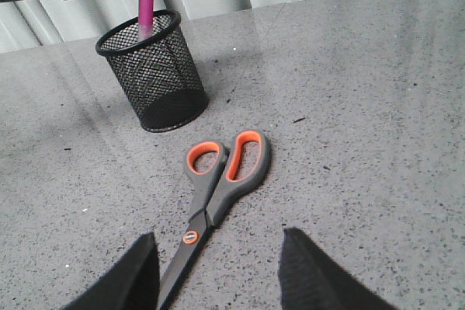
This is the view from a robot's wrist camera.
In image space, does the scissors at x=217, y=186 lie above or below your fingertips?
above
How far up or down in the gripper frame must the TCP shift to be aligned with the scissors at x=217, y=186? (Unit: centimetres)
down: 6
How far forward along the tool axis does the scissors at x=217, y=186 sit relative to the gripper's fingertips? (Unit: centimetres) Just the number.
17
